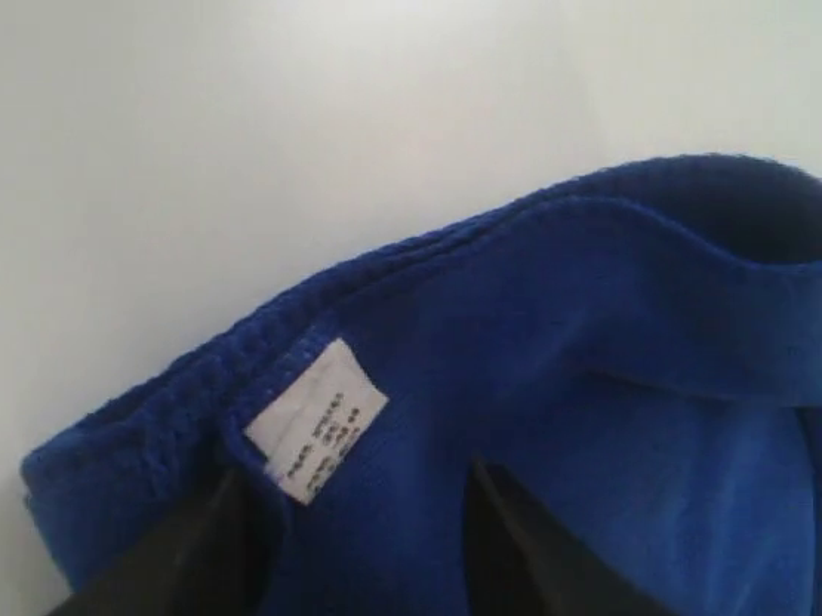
Lengthwise, the white tag @ (317, 421) comes in at around 27 mm.
